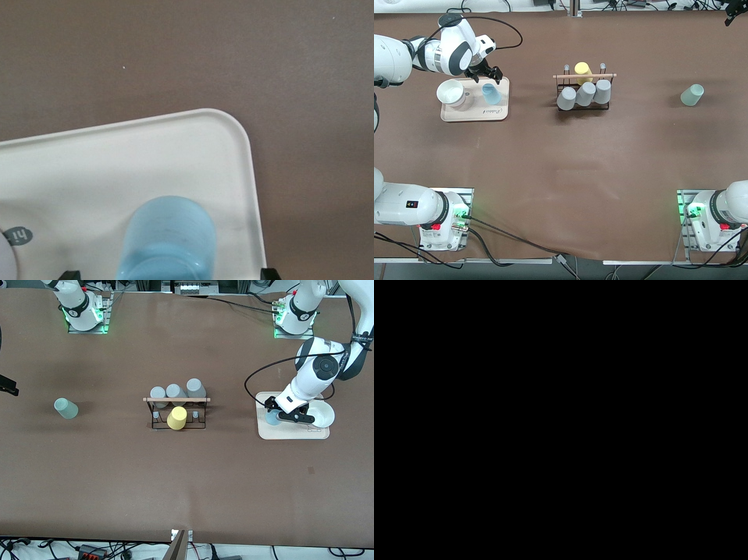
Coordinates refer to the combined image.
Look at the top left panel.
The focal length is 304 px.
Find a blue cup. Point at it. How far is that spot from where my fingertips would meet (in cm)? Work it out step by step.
Where the fingertips would meet: at (172, 274), depth ≈ 16.4 cm
Blue cup: at (168, 265), depth ≈ 16.6 cm
Forward = object depth − fingertip depth = 16.6 − 16.4 = 0.2 cm
Right of the fingertips ≈ -0.2 cm
Down from the fingertips ≈ -0.5 cm
Distance = √(forward² + right² + down²) = √(0.2² + (-0.2)² + (-0.5)²) = 0.6 cm
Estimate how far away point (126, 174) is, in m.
0.245
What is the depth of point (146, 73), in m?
0.239
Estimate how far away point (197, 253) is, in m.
0.178
